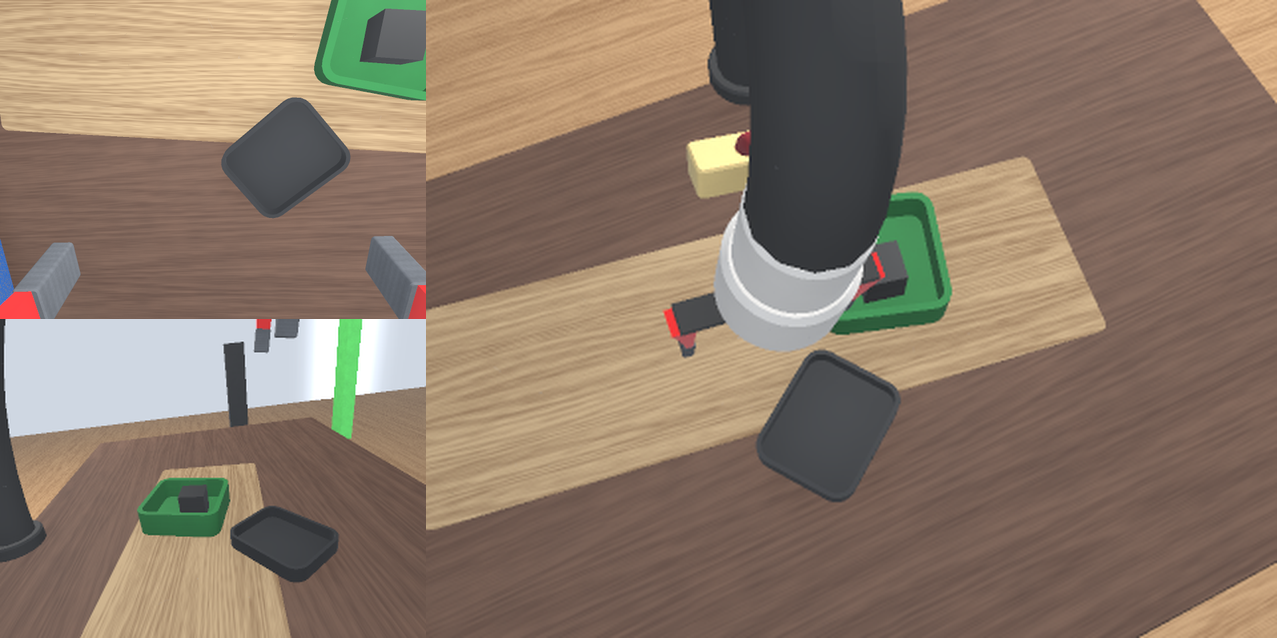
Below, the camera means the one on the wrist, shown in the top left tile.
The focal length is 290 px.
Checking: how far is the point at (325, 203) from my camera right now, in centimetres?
36.1 centimetres
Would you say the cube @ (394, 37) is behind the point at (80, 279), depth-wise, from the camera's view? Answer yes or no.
no
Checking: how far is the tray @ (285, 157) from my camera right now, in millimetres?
351 millimetres
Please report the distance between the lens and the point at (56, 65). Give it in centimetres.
36.7 centimetres
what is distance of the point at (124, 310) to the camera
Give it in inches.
17.3 inches
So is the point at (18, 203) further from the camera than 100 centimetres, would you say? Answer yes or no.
no
